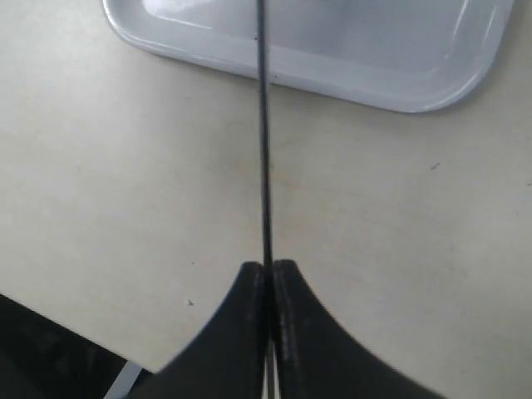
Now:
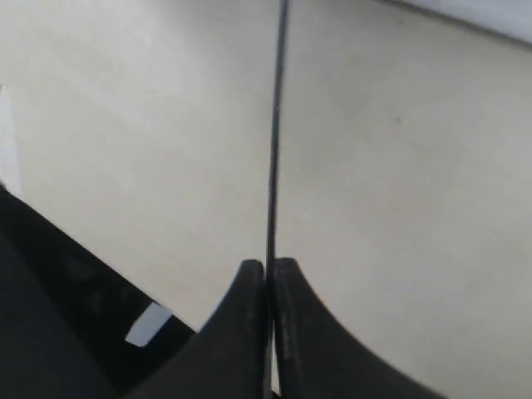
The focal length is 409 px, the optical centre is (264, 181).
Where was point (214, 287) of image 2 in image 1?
[155, 343]
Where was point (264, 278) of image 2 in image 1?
on the gripper
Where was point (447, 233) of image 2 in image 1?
[318, 264]
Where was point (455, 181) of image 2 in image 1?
[314, 224]
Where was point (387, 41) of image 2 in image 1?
[249, 131]
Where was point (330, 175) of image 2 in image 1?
[229, 235]
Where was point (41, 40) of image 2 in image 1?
out of view
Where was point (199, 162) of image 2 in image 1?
[128, 241]
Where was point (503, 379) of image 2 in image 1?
hidden
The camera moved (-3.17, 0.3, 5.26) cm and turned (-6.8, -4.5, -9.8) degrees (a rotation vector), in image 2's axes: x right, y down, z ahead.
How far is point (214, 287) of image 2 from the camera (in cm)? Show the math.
Same point in image 1: (155, 343)
Lens distortion: small
Corrected for the turn = (155, 343) rotated by (6.8, 4.5, 9.8) degrees = (171, 270)
Shift in x = 171 - 214 = -43 px
Pixels from centre = 171 - 264 = -93 px
Depth = (focal length · move right - pixels from centre · move ahead) / shift = (409 · (-3.17) - (-93) · 5.26) / (-43) = (-1296.53 - (-489.18)) / (-43) = -807.35 / (-43) = 18.8 cm
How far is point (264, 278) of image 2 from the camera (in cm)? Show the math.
Same point in image 1: it moves with the camera, so can't triangulate
Depth by eye ≈ 10.4 cm
